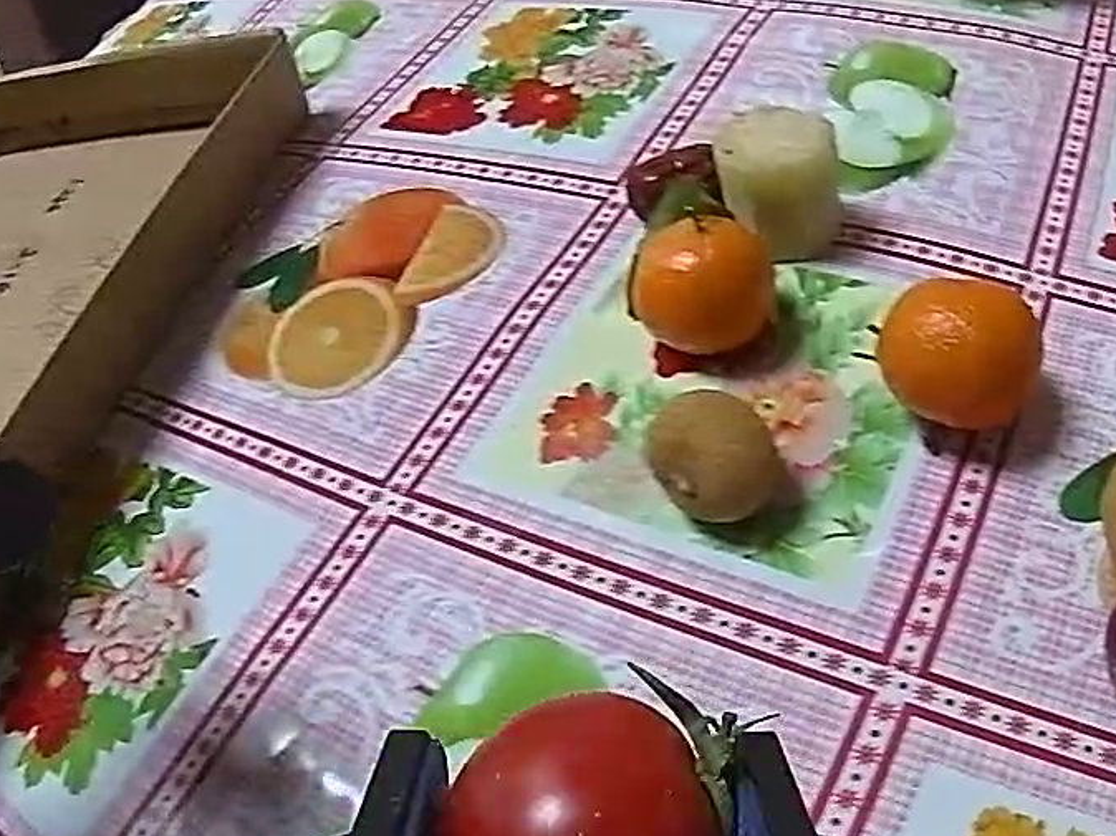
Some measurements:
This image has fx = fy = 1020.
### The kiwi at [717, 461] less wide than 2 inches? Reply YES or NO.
YES

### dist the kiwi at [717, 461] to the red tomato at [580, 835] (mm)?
Best guess: 113 millimetres.

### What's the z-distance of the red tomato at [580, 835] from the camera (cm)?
Maybe 10.1 centimetres.

